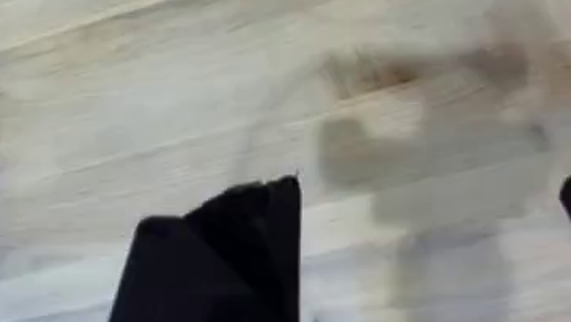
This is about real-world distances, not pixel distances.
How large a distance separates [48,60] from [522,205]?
480mm

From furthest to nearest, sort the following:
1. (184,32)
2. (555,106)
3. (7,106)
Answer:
(7,106) → (184,32) → (555,106)

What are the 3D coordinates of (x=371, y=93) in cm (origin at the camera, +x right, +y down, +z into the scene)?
(8.1, -6.3, 53.9)

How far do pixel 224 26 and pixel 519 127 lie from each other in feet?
0.947

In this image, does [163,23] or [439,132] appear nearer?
[439,132]

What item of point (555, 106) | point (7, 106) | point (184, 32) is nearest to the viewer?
point (555, 106)

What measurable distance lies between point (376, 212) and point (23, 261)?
369 millimetres

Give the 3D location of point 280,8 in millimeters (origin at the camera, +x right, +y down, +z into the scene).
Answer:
(-4, -144, 549)

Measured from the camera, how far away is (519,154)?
0.519 meters

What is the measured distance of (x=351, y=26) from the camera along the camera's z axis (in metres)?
0.538

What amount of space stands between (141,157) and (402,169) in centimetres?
25.6

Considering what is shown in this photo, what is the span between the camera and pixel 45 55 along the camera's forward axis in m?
0.594

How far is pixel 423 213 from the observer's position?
538 millimetres

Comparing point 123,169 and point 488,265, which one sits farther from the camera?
point 123,169

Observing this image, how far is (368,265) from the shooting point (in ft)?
1.807

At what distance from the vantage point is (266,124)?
1.832 feet

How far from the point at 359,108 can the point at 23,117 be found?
0.343m

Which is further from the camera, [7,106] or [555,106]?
[7,106]

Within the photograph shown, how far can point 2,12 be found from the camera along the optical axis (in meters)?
0.599

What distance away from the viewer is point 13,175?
60.9 centimetres

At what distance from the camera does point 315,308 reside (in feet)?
1.846

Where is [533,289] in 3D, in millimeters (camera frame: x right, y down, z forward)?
(225, 116, 526)
